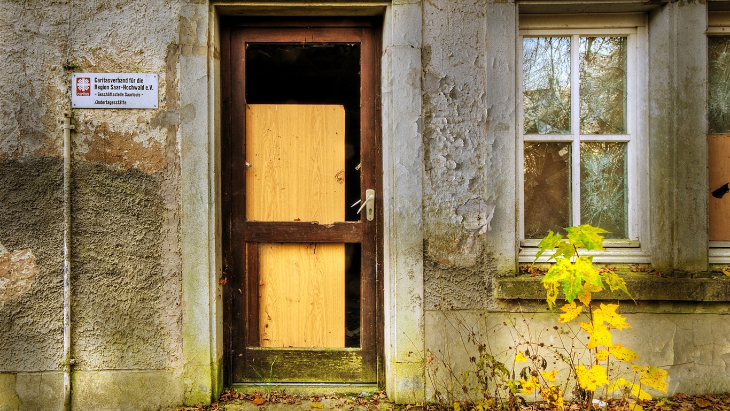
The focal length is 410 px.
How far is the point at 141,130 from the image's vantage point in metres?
2.78

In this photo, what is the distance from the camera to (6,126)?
2750 mm

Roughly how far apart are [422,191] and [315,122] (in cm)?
95

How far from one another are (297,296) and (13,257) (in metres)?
1.89

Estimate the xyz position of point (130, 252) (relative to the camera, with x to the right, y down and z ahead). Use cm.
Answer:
(-157, 32, 279)

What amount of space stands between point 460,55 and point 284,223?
1.69m

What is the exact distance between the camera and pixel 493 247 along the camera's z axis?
2805mm

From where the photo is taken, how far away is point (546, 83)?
9.86 ft

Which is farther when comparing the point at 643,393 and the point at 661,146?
the point at 661,146

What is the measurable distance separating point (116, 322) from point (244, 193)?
1.20 meters

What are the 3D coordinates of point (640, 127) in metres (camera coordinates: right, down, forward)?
(1.95, -0.55, 2.94)

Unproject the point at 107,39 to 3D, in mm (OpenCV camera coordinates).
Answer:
(-1732, -1111, 2785)

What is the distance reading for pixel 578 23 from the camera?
2.96 meters

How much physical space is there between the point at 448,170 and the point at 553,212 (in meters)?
0.88

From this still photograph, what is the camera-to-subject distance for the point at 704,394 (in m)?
2.82

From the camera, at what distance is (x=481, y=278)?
281cm

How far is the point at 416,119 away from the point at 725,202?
2.31 meters

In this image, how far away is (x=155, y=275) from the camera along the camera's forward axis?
2.79m

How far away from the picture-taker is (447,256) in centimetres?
281
